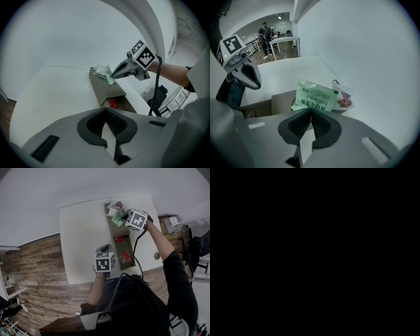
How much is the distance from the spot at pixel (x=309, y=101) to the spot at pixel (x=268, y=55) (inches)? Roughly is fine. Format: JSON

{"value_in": 130}

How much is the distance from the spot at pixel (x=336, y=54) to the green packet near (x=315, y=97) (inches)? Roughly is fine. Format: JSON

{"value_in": 11}

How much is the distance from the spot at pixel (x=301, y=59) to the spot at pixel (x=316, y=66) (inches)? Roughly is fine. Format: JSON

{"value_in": 6}

